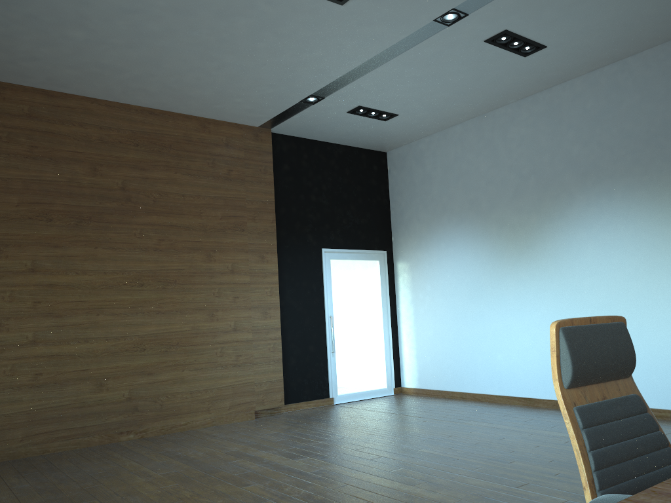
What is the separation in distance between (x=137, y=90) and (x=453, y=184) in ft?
13.7

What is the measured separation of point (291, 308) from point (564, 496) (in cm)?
470

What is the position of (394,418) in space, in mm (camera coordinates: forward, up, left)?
(6616, -1602, -668)

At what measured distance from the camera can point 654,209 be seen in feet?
19.1

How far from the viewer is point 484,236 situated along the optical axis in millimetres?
7518

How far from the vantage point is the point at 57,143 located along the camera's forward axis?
606 centimetres

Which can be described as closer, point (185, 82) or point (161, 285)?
point (185, 82)

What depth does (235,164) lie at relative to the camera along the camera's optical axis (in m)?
7.29

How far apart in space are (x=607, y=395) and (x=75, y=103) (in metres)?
6.11

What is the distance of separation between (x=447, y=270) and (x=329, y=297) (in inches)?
66.3

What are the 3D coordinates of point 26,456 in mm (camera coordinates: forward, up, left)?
(5600, -1723, 2981)

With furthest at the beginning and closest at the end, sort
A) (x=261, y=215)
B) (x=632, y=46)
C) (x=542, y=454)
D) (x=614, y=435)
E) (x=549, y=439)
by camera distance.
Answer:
1. (x=261, y=215)
2. (x=632, y=46)
3. (x=549, y=439)
4. (x=542, y=454)
5. (x=614, y=435)

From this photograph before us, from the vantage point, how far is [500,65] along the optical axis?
6.06 m

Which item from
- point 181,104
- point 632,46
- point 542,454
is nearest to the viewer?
point 542,454

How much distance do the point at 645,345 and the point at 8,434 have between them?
6335 mm

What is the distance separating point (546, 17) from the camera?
5.12 metres

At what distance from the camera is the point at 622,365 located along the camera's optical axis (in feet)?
6.11

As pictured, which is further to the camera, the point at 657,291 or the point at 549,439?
the point at 657,291

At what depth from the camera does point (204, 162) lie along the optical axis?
704cm

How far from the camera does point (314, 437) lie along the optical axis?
5817 mm

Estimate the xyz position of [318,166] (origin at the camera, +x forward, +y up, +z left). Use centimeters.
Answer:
(820, 159, 24)

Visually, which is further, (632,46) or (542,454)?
(632,46)

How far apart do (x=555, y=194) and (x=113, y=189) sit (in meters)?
4.99
